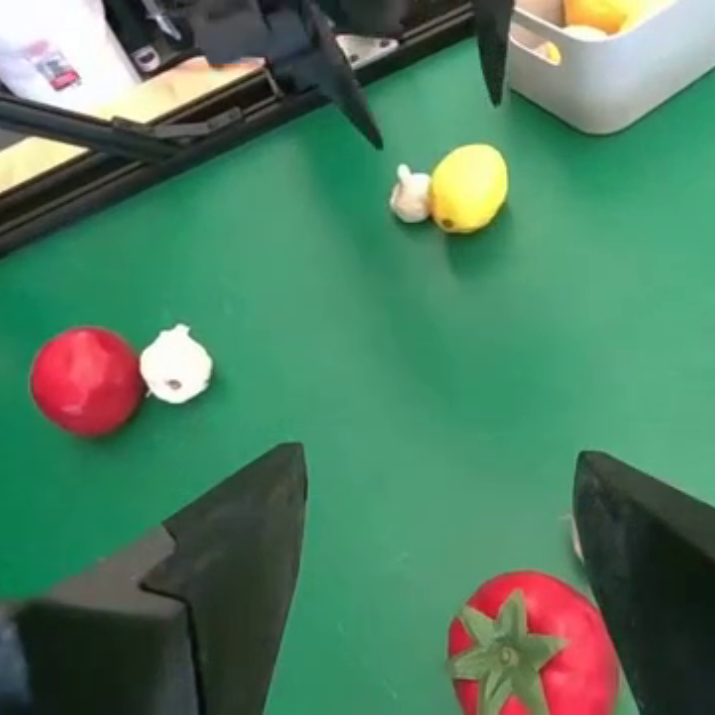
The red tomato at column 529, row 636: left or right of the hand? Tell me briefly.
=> Right.
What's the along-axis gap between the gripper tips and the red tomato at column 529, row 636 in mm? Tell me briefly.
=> The red tomato at column 529, row 636 is 92 mm ahead.
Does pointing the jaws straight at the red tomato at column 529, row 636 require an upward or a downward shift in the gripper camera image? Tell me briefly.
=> That's a move down.
